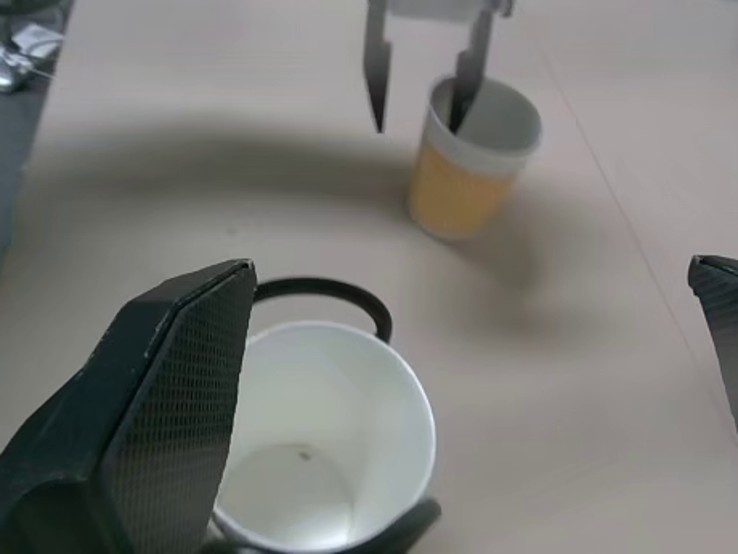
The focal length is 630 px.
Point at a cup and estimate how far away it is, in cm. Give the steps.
Position in the image: (466, 171)
Opposite edges: (420, 148), (520, 171)
Span in the image = √((520 - 420)² + (171 - 148)²) = 103 px
Real span ≈ 5.8 cm
Distance from the camera = focal length · real span / span in the image = 630 · 5.8 / 103 = 35.5 cm
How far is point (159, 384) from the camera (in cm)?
6.7
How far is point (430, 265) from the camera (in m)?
0.378
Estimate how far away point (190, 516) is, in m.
0.073
